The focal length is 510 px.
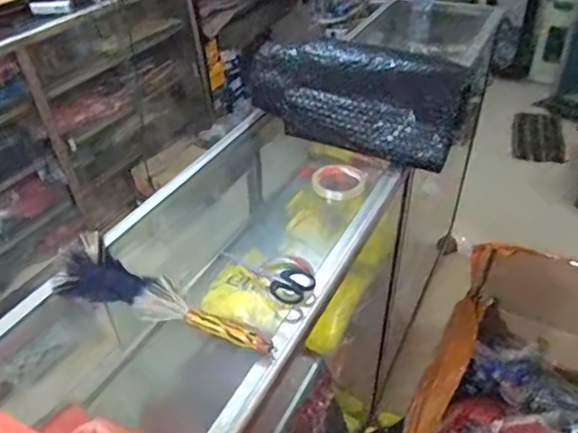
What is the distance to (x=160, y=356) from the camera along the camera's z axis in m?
1.164

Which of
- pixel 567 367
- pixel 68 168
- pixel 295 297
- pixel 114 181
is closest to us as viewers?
pixel 295 297

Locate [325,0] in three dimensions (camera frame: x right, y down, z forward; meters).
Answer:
(0.179, -1.056, 2.510)

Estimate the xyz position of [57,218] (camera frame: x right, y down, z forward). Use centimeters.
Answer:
(-95.3, 1.0, 205.8)

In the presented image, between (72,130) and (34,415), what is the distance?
3.932 ft

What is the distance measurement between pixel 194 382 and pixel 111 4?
5.481ft

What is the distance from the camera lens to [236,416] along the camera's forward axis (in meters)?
0.564

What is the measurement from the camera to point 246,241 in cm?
129.5

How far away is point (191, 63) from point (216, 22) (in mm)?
301

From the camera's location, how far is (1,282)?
1.934 metres

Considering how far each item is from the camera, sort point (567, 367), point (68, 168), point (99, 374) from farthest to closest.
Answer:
point (68, 168)
point (99, 374)
point (567, 367)

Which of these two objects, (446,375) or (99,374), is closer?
(446,375)

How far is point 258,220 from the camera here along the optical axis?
1282 mm

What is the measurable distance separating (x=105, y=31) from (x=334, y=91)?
156.8cm

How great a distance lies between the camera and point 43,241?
2038mm

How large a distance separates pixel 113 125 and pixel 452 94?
183.8 cm

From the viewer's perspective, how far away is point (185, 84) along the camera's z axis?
2.583 metres

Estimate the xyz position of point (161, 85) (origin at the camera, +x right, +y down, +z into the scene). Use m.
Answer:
(-0.626, -0.645, 2.478)

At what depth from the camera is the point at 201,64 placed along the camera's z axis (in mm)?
2663

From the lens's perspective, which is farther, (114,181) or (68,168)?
(114,181)

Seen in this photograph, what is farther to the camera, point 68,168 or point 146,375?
point 68,168

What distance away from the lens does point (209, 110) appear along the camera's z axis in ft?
9.079

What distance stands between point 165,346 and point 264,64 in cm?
66.5
